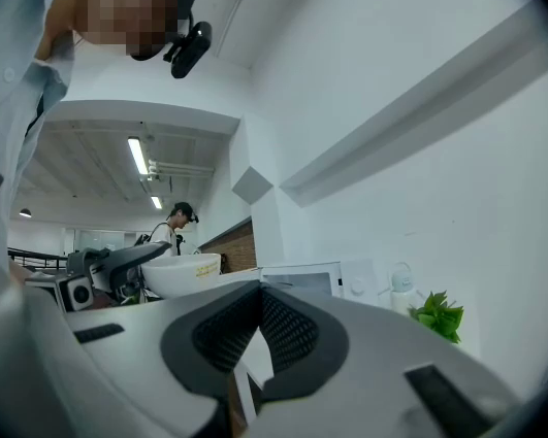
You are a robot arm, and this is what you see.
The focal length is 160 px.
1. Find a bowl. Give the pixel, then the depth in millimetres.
(182, 273), 132 mm
